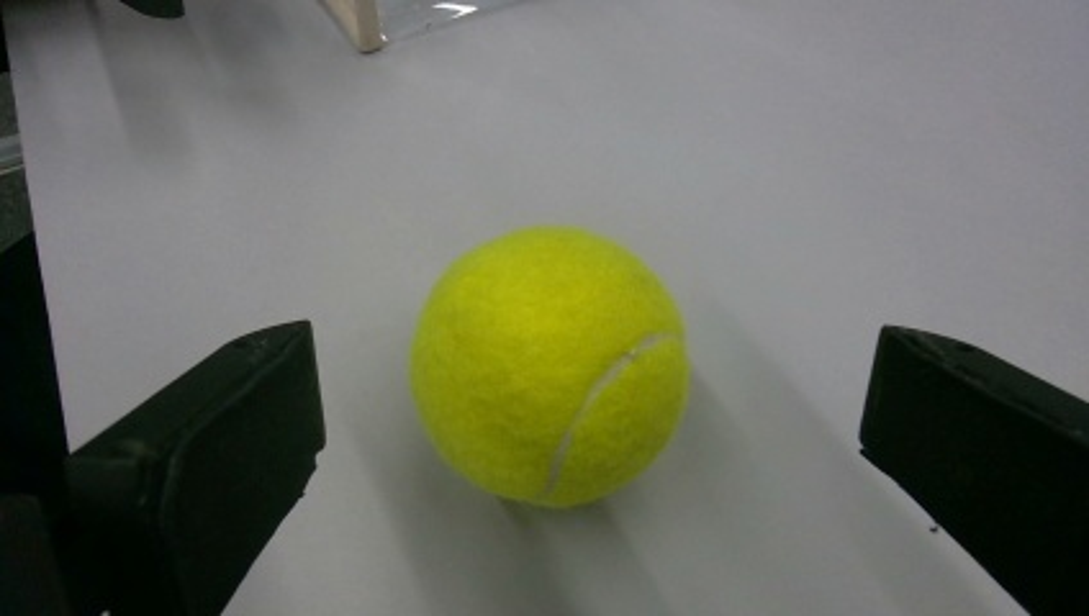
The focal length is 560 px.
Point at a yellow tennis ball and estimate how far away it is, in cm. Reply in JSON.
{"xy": [550, 365], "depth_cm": 10.5}
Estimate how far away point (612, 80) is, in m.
0.243
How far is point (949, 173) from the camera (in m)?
0.219
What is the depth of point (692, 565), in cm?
14.5
